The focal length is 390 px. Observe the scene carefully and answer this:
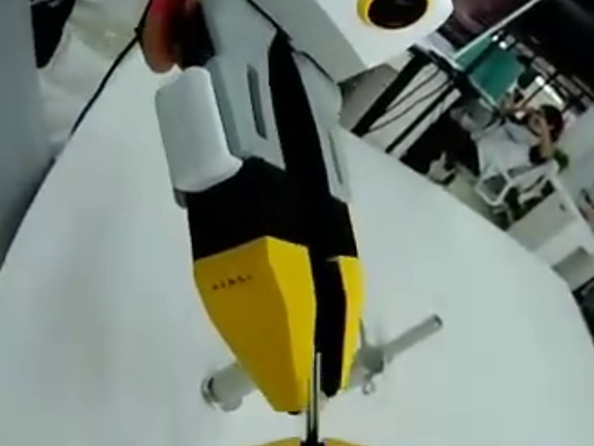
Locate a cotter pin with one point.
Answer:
(313,415)

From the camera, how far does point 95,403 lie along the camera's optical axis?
0.554ft

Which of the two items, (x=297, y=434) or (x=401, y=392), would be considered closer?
(x=297, y=434)

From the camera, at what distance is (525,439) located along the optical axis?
35.8cm

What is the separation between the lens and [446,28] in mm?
621

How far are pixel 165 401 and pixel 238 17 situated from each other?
191 mm

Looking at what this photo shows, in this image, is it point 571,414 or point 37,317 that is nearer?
point 37,317

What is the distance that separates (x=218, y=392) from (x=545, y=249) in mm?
3436

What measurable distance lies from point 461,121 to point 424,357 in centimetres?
222.8

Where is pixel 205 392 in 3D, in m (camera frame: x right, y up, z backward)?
(-0.054, -0.098, -0.209)

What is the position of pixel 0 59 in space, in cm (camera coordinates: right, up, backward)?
(-17.5, 10.6, -16.8)

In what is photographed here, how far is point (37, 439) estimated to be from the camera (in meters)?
0.138

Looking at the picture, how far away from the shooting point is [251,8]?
11.7cm

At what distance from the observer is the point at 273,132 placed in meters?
0.111

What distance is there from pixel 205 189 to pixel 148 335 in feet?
0.491

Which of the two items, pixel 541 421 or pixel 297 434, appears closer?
pixel 297 434

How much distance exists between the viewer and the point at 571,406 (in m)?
0.493

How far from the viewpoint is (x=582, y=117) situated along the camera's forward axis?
4.247 meters
